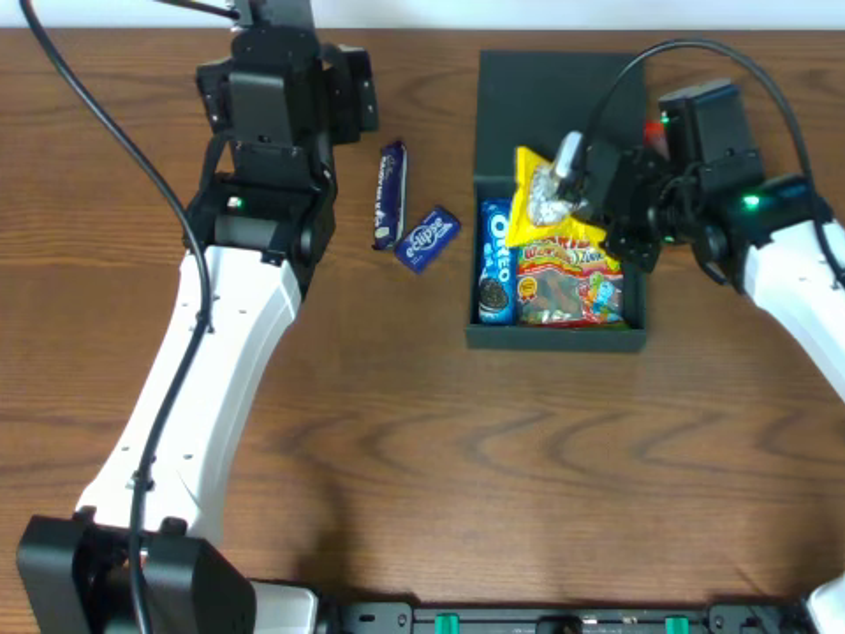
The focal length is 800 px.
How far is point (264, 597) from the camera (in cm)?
58.0
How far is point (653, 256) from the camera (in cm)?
73.7
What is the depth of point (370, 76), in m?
0.673
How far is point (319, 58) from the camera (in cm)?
53.3
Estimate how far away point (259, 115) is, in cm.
51.7
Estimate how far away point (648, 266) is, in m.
0.734
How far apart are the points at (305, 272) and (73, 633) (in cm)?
24.7
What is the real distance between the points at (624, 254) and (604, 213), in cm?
4.1
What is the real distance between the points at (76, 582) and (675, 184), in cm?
50.7
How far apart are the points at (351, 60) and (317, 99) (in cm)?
13.3
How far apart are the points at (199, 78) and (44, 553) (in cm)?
38.8
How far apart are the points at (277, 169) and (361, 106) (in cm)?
16.2
